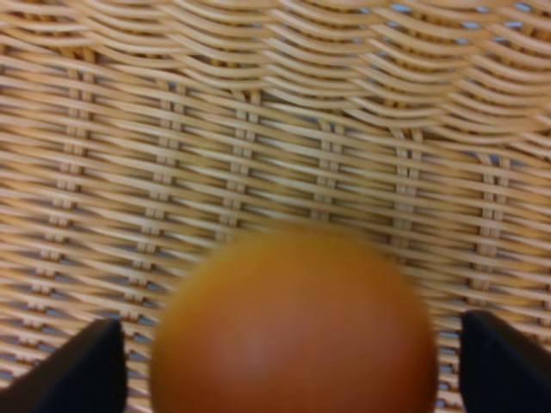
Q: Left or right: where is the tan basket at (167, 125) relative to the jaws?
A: Left, I think.
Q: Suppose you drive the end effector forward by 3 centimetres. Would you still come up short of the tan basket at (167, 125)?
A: Yes.
